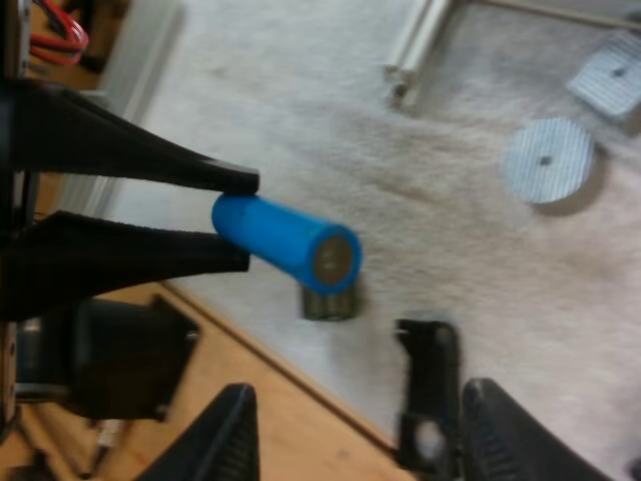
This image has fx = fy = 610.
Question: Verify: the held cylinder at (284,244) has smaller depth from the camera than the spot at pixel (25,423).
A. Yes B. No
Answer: A

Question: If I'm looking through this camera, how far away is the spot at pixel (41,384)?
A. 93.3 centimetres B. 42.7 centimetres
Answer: B

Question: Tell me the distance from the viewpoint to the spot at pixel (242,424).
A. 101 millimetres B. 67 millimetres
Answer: A

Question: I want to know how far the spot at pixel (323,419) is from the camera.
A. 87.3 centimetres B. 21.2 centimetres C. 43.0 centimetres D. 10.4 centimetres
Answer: C

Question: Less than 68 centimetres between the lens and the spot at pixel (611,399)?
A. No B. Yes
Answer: B

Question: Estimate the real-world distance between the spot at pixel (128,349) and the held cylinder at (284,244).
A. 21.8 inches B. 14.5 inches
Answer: B

